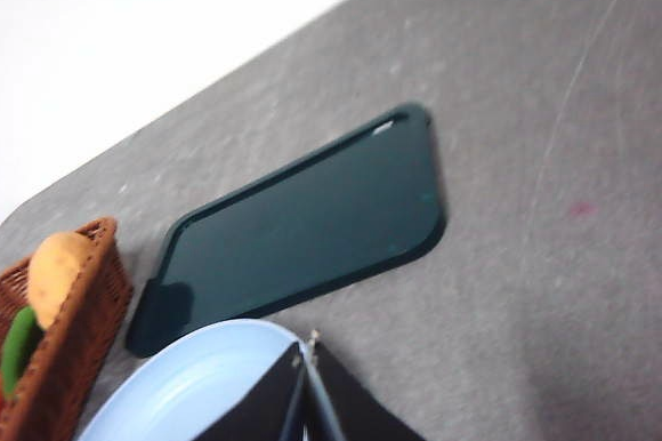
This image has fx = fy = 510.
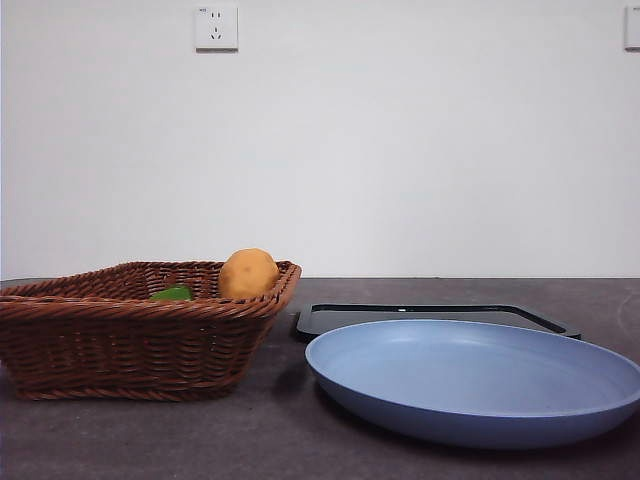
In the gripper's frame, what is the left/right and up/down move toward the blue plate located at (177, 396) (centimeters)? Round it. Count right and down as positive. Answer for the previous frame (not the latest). (-8, 13)
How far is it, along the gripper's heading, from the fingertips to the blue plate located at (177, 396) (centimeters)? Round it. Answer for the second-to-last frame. 17
